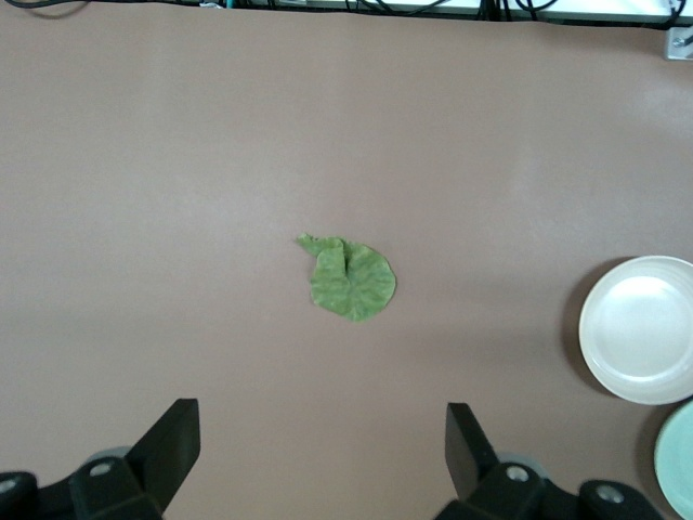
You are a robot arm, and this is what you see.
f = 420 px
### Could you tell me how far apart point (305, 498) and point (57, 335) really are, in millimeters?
Approximately 425 mm

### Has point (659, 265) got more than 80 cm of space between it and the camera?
Nope

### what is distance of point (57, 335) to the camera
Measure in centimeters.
Approximately 59.6 cm

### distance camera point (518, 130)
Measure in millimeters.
Approximately 570 mm

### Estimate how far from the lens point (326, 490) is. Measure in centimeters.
Approximately 59.5 cm

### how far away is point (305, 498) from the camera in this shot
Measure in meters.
Approximately 0.596 m

